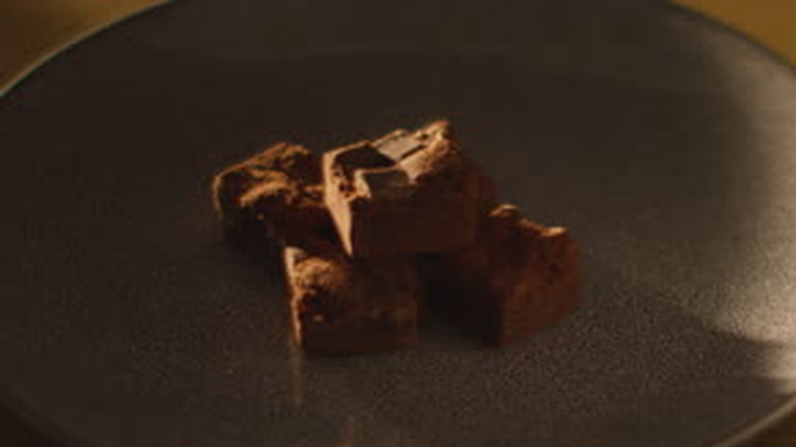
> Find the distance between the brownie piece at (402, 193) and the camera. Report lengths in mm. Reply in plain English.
The camera is separated from the brownie piece at (402, 193) by 540 millimeters.
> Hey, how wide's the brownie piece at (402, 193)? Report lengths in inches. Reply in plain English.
The brownie piece at (402, 193) is roughly 1.0 inches across.
